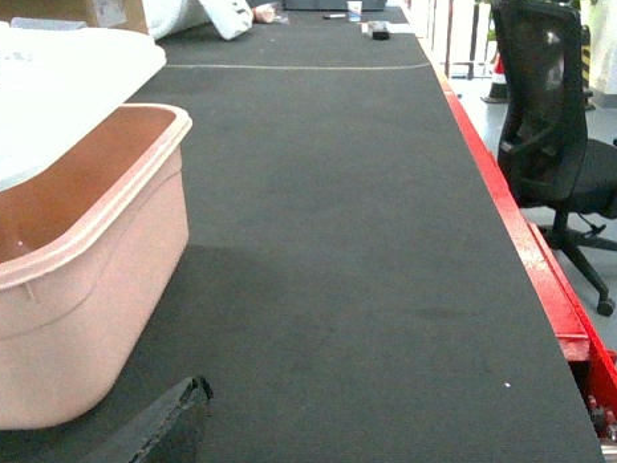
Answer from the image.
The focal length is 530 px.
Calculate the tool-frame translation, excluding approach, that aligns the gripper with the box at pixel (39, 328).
Left 20.5 cm and down 11.4 cm

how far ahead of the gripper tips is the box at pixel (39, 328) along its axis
Approximately 17.3 cm

